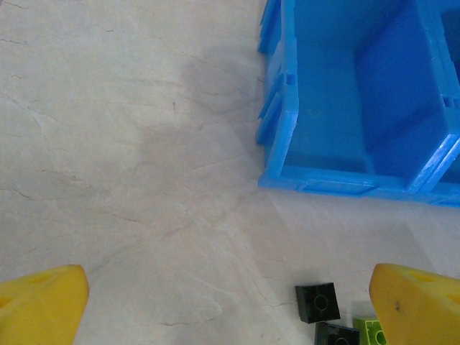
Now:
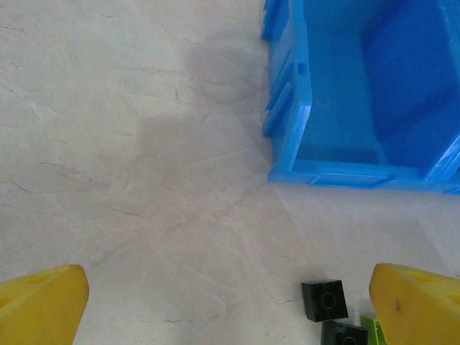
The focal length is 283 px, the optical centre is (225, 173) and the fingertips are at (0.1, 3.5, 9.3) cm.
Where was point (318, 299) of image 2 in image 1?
[311, 301]
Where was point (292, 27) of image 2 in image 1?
[283, 41]
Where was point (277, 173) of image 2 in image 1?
[266, 178]
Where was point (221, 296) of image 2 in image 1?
[217, 299]
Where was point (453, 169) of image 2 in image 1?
[436, 180]
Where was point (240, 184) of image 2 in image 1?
[235, 190]
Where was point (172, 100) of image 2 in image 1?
[169, 110]
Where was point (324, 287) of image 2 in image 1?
[317, 290]
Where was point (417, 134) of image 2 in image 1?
[402, 146]
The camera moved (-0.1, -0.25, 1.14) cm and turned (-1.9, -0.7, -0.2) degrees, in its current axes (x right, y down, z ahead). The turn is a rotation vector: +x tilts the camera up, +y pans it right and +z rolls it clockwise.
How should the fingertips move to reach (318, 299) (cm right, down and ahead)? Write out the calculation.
In image 1: (311, 301)
Lens distortion: small
With the camera's turn undone = (311, 301) rotated by (1.9, 0.7, 0.2) degrees = (313, 291)
Disparity in y = 291 − 299 = -8 px, too small to triangulate
Depth ≈ 25.1 cm
Right of the camera = (x − centre x) × depth ÷ focal length = (318 − 225) × 25.1 ÷ 283 = 8.2 cm
Down from the camera = (y − centre y) × depth ÷ focal length = (299 − 173) × 25.1 ÷ 283 = 11.2 cm
Offset = (right, down, depth) − fingertips = (8.2, 11.2, 25.1) − (0.1, 3.5, 9.3) = (8.1, 7.7, 15.8) cm
Between the fingers? no
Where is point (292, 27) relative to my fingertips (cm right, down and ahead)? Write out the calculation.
In image 1: (283, 41)
Lens distortion: small
With the camera's turn undone = (283, 41) rotated by (1.9, 0.7, 0.2) degrees = (288, 29)
Disparity in x = 288 − 292 = -4 px, too small to triangulate
Depth ≈ 23.2 cm
Right of the camera = (x − centre x) × depth ÷ focal length = (292 − 225) × 23.2 ÷ 283 = 5.5 cm
Down from the camera = (y − centre y) × depth ÷ focal length = (27 − 173) × 23.2 ÷ 283 = -12.0 cm
Offset = (right, down, depth) − fingertips = (5.5, -12.0, 23.2) − (0.1, 3.5, 9.3) = (5.4, -15.5, 13.9) cm
Between the fingers? no
